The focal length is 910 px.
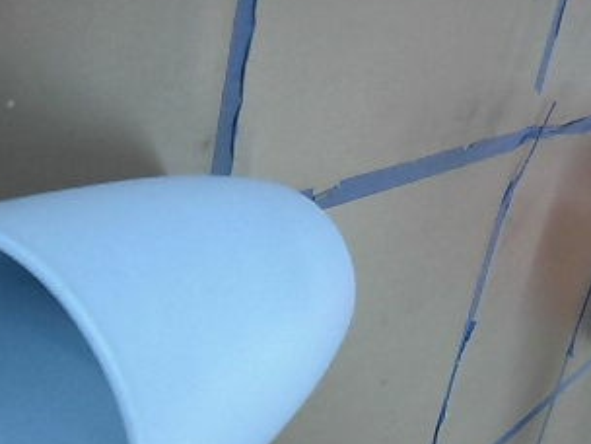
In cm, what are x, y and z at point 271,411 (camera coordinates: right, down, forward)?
(-0.5, 4.0, 19.2)

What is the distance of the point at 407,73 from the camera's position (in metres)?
0.343

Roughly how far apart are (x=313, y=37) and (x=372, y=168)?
76 millimetres

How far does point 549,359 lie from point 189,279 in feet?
1.813

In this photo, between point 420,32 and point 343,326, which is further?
point 420,32

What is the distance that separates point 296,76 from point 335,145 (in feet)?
0.135

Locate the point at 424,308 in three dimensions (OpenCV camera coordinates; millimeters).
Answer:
(61, 42, 443)

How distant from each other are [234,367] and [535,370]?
0.522 m

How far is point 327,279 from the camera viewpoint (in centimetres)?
21.6

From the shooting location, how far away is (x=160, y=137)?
0.791ft

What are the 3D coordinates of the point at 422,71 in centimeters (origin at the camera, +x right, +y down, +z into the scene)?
(4.7, -5.7, 35.3)

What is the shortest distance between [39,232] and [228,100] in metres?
0.114

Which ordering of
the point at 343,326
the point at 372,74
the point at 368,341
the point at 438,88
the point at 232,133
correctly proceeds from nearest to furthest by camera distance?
the point at 343,326 → the point at 232,133 → the point at 372,74 → the point at 438,88 → the point at 368,341

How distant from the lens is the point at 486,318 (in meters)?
0.525

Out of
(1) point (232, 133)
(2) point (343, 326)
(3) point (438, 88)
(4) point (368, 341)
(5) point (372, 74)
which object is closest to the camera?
(2) point (343, 326)

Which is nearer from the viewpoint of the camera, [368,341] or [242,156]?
[242,156]

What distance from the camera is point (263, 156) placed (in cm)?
28.5

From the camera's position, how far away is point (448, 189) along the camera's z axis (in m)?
0.414

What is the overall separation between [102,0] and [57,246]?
0.078m

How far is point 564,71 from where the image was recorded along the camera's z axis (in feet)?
1.580

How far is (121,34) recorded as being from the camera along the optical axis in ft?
0.712

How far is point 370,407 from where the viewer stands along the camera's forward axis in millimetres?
432
